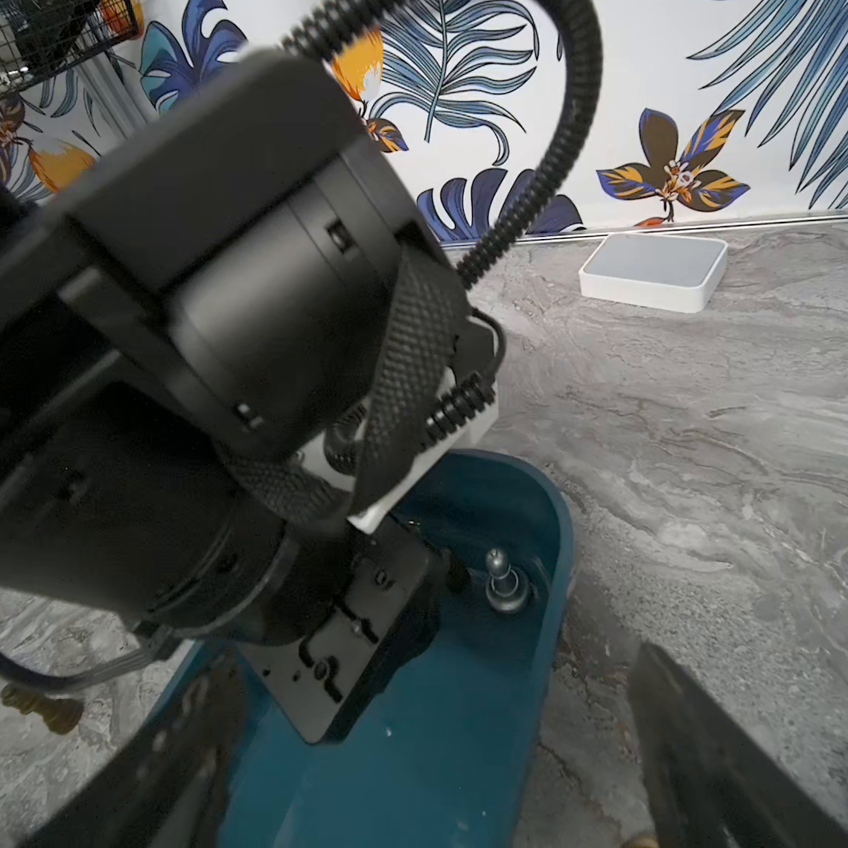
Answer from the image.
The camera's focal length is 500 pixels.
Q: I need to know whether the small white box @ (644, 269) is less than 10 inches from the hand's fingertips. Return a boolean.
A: false
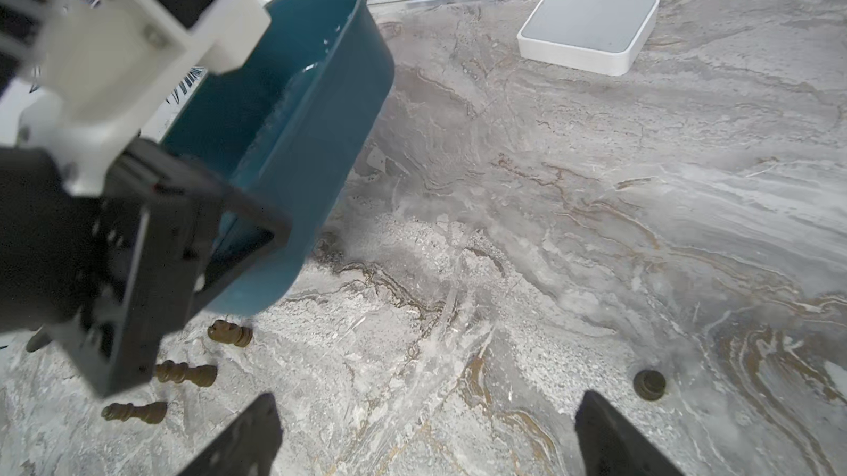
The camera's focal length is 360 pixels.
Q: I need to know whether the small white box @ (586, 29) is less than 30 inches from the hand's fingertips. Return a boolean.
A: true
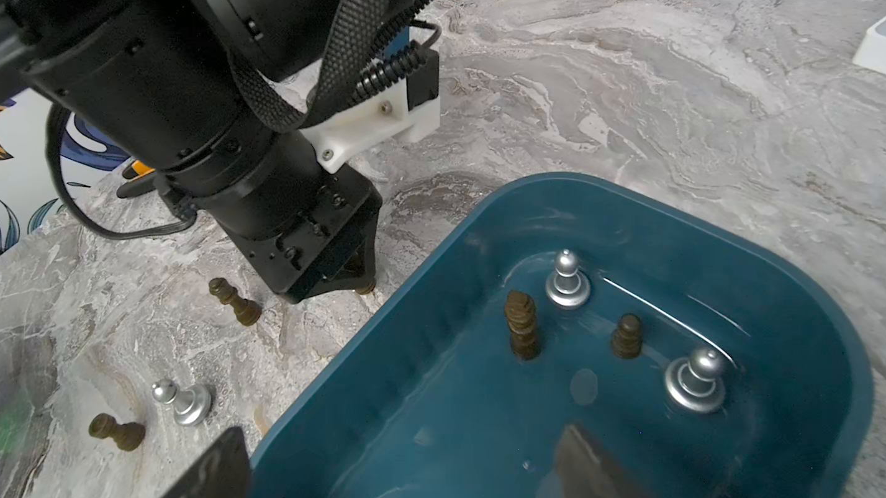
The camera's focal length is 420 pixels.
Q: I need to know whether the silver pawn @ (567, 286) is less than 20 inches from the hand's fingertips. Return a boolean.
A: true
